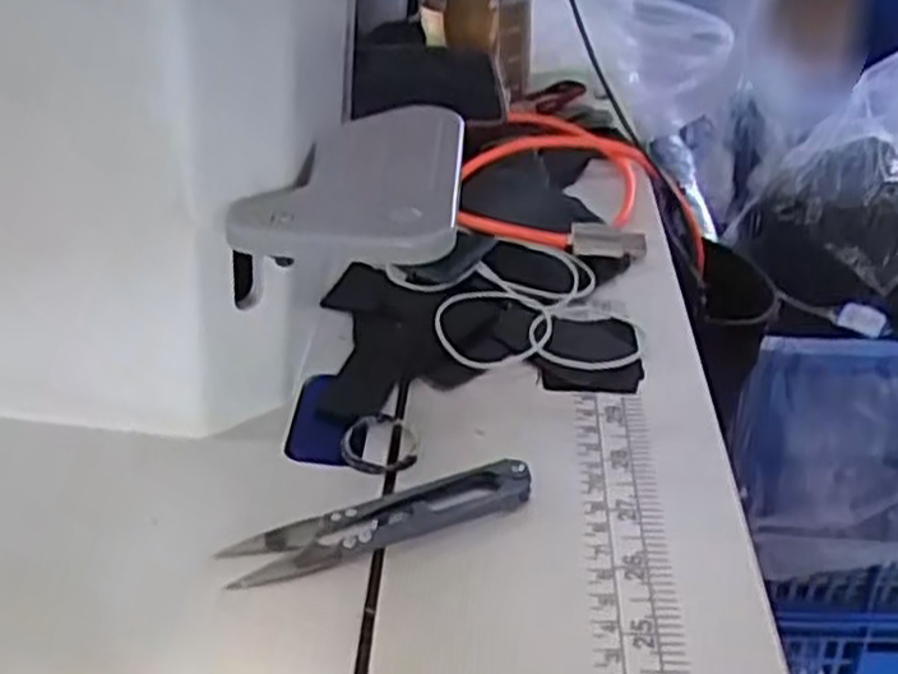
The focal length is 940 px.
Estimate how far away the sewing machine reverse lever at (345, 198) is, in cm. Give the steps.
Endpoints: (227, 210), (457, 209)
Actual size ≈ 7.8 cm
Apparent size = sqrt((457 - 227)^2 + (210 - 209)^2) = 230 px
Depth = focal length * actual size / apparent size = 940 * 7.8 / 230 = 31.9 cm
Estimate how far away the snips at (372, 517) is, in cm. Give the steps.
Endpoints: (225, 586), (531, 493)
Actual size ≈ 10.4 cm
Apparent size = sqrt((531 - 225)^2 + (586 - 493)^2) = 320 px
Depth = focal length * actual size / apparent size = 940 * 10.4 / 320 = 30.6 cm
